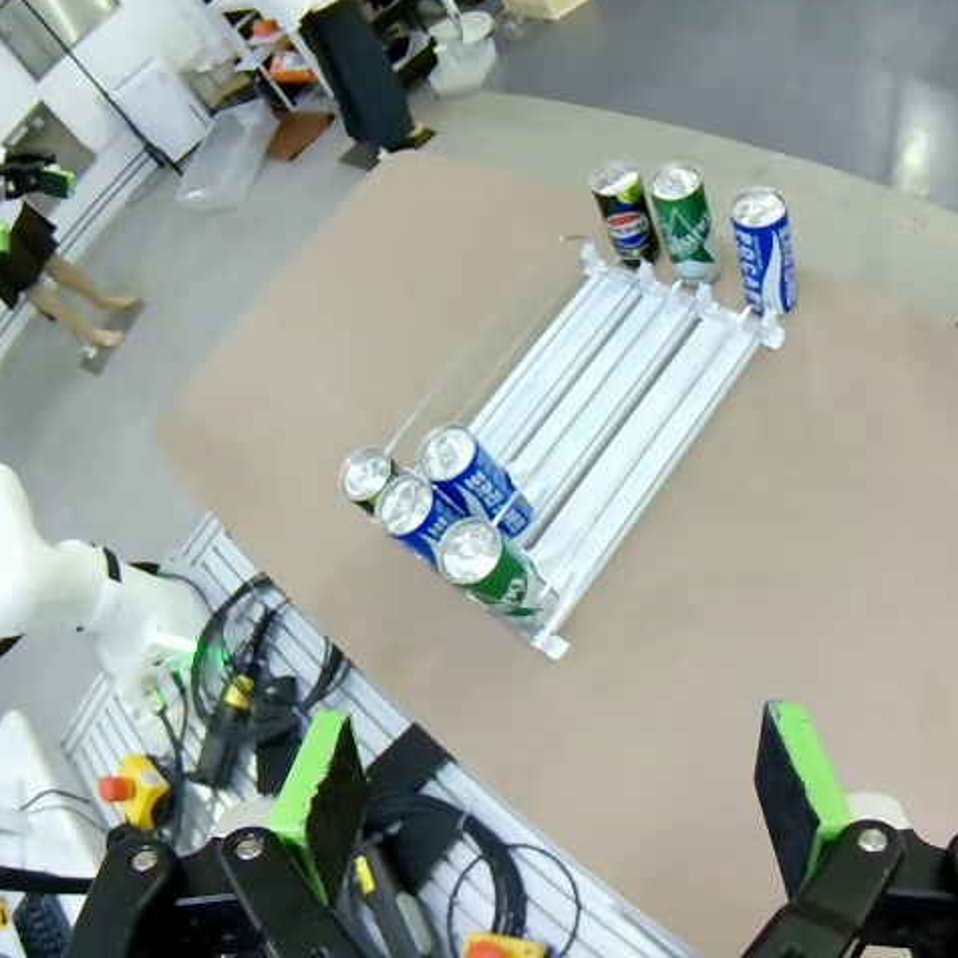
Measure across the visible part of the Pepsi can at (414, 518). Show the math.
Actual size ≈ 4.7 cm
Endpoints: (400, 539), (435, 490)
Size in pixels = √((435 - 400)² + (539 - 490)²) = 60 px
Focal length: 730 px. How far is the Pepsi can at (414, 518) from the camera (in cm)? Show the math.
Distance = focal length × actual size / size in pixels = 730 × 4.7 / 60 = 57.2 cm
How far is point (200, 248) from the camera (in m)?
2.849
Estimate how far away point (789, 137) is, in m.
2.052
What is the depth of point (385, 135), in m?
2.444
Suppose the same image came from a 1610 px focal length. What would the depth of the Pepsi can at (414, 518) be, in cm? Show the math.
Distance = focal length × actual size / size in pixels = 1610 × 4.7 / 60 = 126.1 cm
